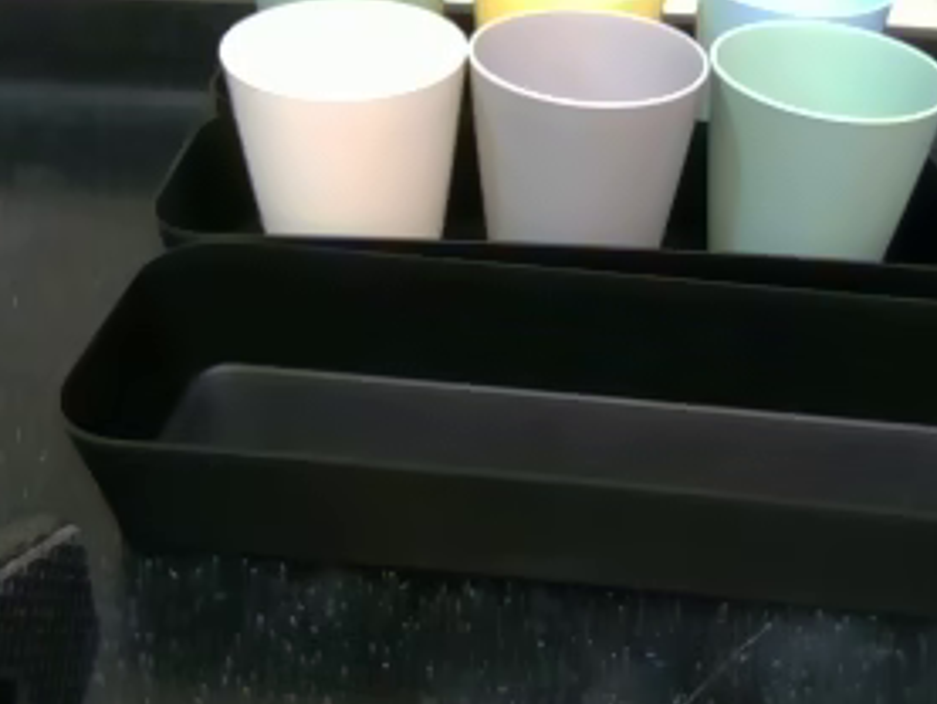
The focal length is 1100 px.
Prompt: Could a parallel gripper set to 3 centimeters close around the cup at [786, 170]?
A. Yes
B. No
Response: B. No

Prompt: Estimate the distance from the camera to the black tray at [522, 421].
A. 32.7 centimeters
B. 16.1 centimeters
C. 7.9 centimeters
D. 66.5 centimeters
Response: A. 32.7 centimeters

